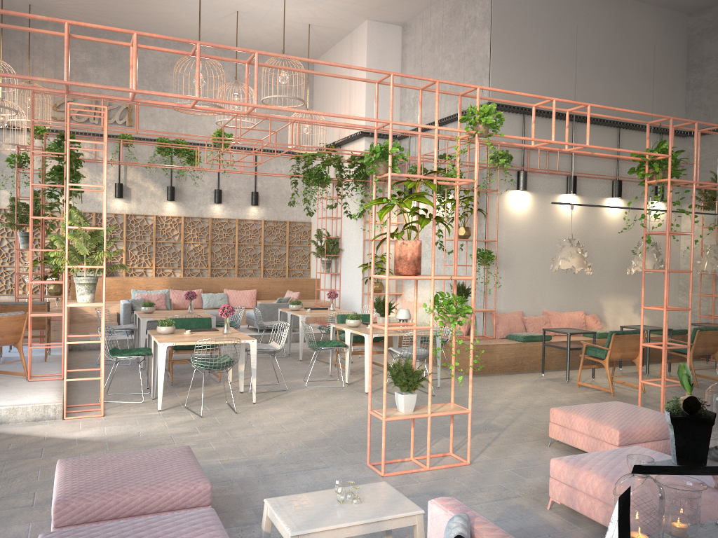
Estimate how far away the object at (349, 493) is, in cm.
380.1
